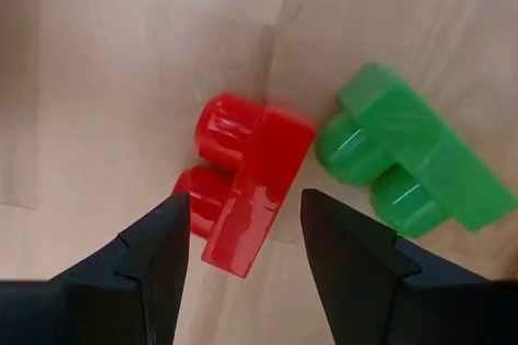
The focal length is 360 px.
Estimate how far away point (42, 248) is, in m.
0.171
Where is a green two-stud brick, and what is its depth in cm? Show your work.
Location: (390, 148)
Endpoints: (340, 100), (470, 229)
Span in pixels = √((470 - 340)² + (229 - 100)²) = 183 px
Actual span ≈ 6.3 cm
Depth = focal length × actual span / span in pixels = 360 × 6.3 / 183 = 12.4 cm
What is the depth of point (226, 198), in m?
0.125
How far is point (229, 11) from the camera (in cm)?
13.6
